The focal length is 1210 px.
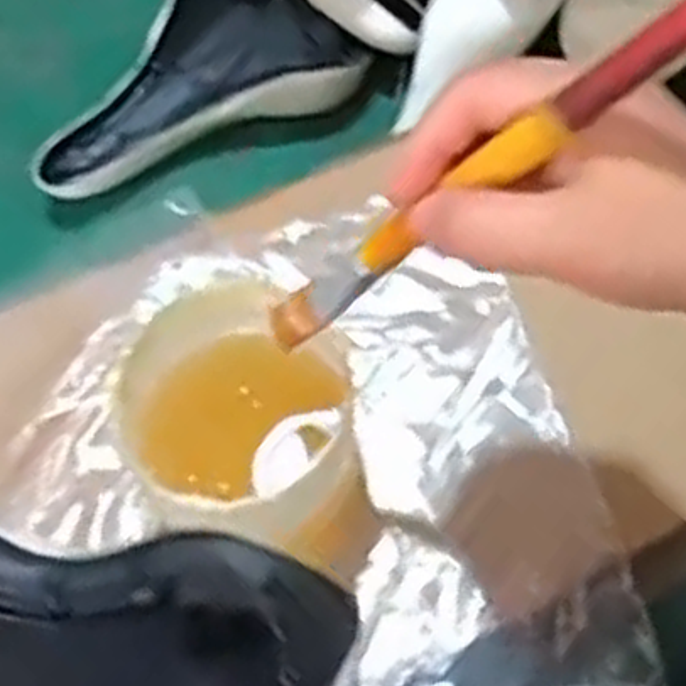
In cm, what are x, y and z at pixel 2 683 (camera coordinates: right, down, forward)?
(-9.2, 9.2, 35.5)

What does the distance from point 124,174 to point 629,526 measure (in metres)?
0.478

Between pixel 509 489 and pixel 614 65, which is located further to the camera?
pixel 509 489

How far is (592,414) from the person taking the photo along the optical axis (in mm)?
568

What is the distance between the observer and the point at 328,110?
891 mm

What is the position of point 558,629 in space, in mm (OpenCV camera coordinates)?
(94, 123, 535)

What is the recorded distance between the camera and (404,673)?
20.79 inches

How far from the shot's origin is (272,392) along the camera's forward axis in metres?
0.522

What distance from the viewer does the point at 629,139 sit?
35.1 centimetres

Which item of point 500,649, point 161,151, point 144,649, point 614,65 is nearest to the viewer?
point 614,65

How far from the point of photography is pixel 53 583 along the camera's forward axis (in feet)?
1.243

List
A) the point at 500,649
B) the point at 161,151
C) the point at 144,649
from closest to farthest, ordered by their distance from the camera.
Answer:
the point at 144,649, the point at 500,649, the point at 161,151

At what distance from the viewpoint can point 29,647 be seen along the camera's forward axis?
36.5cm

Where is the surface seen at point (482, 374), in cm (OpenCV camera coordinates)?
(6.6, 1.5, 57.4)

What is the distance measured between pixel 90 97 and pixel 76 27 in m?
0.073

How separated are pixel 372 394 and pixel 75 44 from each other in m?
0.497

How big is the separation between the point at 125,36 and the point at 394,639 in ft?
1.858

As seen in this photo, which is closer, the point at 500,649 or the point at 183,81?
the point at 500,649

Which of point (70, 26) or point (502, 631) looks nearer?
point (502, 631)

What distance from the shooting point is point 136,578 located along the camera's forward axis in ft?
1.262

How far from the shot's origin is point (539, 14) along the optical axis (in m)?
0.790

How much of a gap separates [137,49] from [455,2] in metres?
0.261

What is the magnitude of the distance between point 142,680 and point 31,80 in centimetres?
66.2
